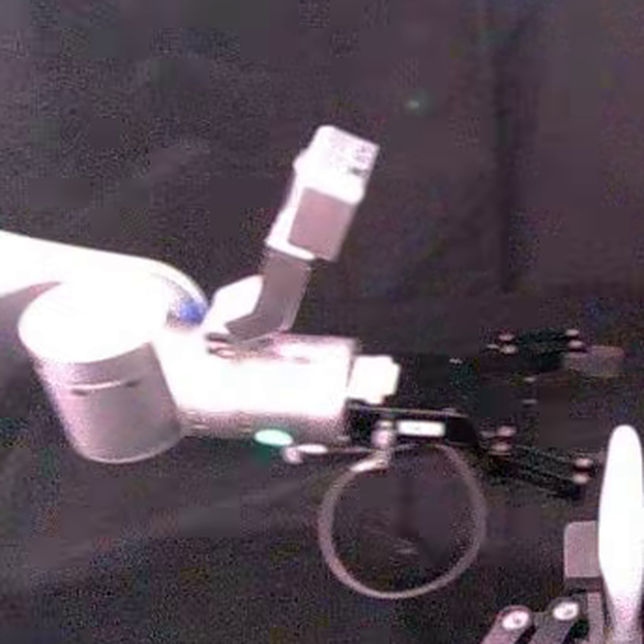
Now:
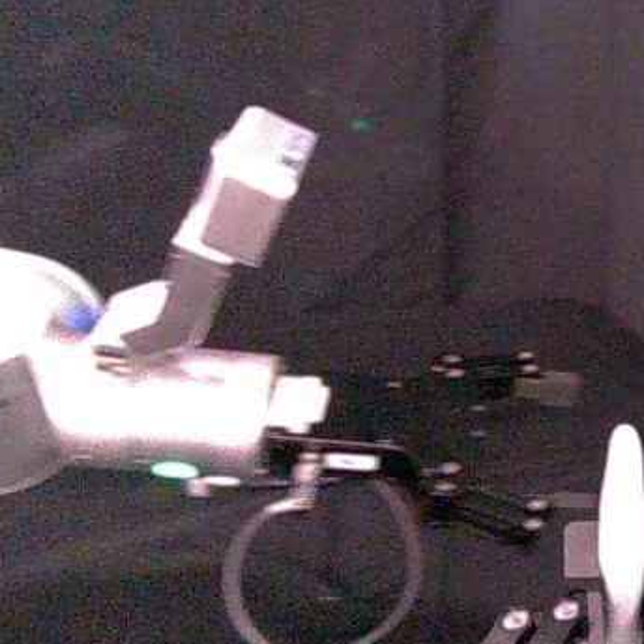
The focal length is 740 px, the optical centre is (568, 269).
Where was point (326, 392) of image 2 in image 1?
[397, 368]
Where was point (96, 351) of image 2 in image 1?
[206, 337]
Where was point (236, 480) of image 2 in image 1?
[324, 447]
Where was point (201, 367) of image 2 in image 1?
[291, 350]
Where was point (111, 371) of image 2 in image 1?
[219, 354]
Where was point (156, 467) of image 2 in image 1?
[258, 434]
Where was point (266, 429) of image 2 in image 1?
[347, 401]
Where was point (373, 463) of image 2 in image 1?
[439, 429]
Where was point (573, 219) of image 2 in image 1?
[622, 206]
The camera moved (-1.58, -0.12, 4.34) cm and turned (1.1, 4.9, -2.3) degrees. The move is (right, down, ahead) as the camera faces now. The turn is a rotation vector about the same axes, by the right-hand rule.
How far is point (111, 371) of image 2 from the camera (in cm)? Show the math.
Same point in image 1: (219, 354)
Lens distortion: small
Without the rotation = (219, 354) rotated by (-1.1, -4.9, 2.3) degrees = (134, 357)
Disparity in x = 134 - 111 = 23 px
Pixels from centre = 134 - 568 = -434 px
Depth = (focal length * move right - pixels from centre * move ahead) / disparity = (740 * (-1.58) - (-434) * 4.34) / 23 = (-1169.2 - (-1883.56)) / 23 = 714.36 / 23 = 31.1 cm
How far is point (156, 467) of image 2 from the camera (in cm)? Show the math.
Same point in image 1: (258, 434)
Lens distortion: small
Without the rotation = (258, 434) rotated by (-1.1, -4.9, 2.3) degrees = (172, 442)
Disparity in y = 442 - 467 = -25 px
Pixels from centre = 442 - 269 = 173 px
Depth = (focal length * move down - pixels from centre * move ahead) / disparity = (740 * (-0.12) - 173 * 4.34) / (-25) = (-88.8 - 750.82) / (-25) = -839.62 / (-25) = 33.6 cm
